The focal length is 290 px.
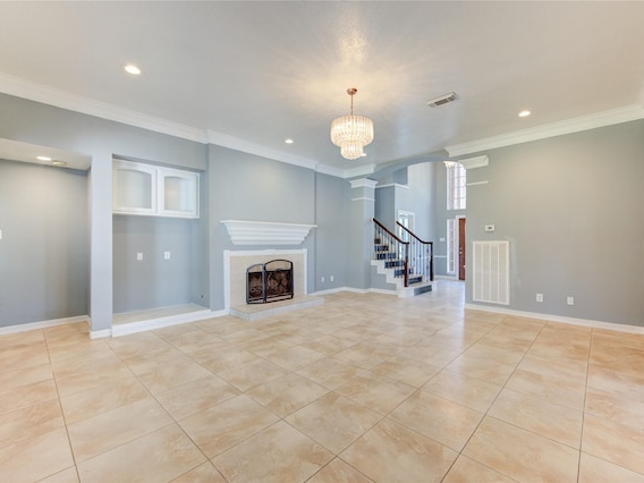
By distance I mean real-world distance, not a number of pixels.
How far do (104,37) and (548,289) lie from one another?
6.55 meters

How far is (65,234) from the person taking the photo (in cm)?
474

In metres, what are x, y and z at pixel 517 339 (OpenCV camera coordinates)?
(2.60, 1.30, 3.77)

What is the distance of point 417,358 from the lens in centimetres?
320

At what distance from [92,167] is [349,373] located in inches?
169

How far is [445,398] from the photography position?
237 centimetres

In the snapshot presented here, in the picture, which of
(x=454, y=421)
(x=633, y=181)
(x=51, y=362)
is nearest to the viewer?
(x=454, y=421)

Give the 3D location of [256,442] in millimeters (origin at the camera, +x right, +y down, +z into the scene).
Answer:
(-418, 1304, 1909)

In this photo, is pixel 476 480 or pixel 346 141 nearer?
pixel 476 480

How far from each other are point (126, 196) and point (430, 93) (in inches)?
188

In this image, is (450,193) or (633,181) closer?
(633,181)

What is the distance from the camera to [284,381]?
8.97 ft

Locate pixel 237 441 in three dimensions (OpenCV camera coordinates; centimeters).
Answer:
(-55, 130, 192)

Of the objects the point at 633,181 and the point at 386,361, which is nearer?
the point at 386,361

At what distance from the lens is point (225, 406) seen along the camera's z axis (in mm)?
2349

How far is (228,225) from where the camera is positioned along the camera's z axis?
524 cm

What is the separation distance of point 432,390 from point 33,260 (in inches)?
224

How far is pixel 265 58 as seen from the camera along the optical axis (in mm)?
3001

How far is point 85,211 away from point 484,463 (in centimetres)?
605

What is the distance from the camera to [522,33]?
2546 mm

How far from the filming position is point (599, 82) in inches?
130

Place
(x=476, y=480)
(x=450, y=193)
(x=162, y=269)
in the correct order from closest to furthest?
(x=476, y=480) → (x=162, y=269) → (x=450, y=193)

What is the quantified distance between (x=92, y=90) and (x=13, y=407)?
3.44 metres
